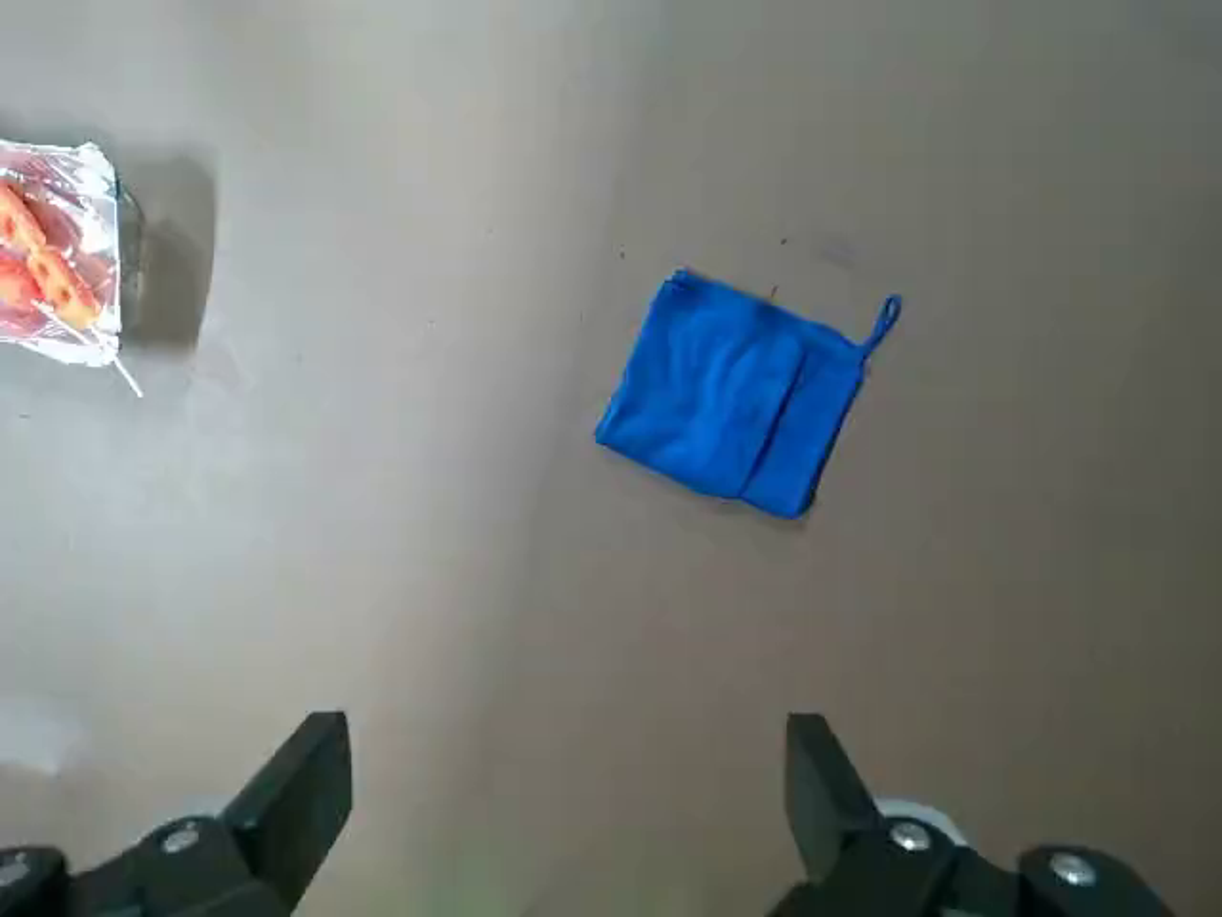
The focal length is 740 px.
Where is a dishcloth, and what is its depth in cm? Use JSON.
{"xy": [737, 392], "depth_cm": 56.4}
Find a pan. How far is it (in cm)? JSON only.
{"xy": [58, 249], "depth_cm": 54.5}
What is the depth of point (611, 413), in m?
0.569
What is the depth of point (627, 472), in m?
0.587
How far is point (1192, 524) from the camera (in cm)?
57.9
